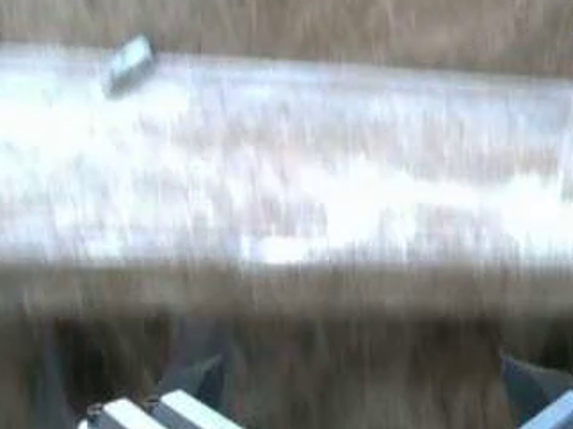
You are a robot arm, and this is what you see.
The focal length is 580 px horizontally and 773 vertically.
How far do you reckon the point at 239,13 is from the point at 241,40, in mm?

roughly 22 millimeters

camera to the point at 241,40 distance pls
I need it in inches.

roughly 26.1 inches

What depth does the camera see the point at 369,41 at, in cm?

roughly 66.7 centimeters

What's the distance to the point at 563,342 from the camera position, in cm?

roughly 43.4 centimeters

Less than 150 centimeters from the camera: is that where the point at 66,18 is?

yes

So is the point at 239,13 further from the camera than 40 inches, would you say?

no

